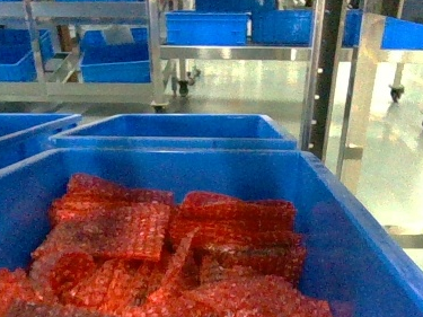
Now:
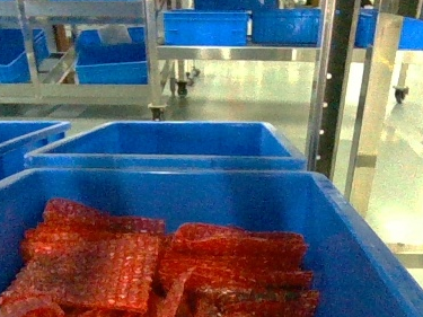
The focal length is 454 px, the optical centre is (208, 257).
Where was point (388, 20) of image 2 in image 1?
[372, 20]
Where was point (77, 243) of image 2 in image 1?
[98, 210]
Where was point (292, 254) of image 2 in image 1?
[284, 217]
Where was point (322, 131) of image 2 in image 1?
[314, 121]
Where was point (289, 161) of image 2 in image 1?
[282, 142]
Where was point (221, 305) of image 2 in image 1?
[222, 260]
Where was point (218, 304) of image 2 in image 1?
[219, 259]
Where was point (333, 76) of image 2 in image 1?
[324, 70]
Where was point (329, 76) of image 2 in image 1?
[320, 70]
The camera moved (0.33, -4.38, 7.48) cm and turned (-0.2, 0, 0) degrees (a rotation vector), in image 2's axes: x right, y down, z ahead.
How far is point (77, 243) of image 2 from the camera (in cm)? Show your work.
In image 1: (98, 210)
Lens distortion: small
Without the rotation = (98, 210) rotated by (0.2, 0, 0) degrees = (98, 208)
Shift in y = 208 − 243 = -35 px
Pixels from centre = 208 − 257 = -49 px
Depth = (focal length × move down − pixels from centre × move ahead) ÷ shift = (454 × (-4.38) − (-49) × 7.48) ÷ (-35) = (-1988.52 − (-366.52)) ÷ (-35) = -1622 ÷ (-35) = 46.3 cm
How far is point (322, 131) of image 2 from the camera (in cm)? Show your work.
In image 1: (314, 121)
Lens distortion: small
Without the rotation = (314, 121) rotated by (0.2, 0, 0) degrees = (314, 119)
Shift in y = 119 − 131 = -12 px
Pixels from centre = 119 − 257 = -138 px
Depth = (focal length × move down − pixels from centre × move ahead) ÷ shift = (454 × (-4.38) − (-138) × 7.48) ÷ (-12) = (-1988.52 − (-1032.24)) ÷ (-12) = -956.28 ÷ (-12) = 79.7 cm
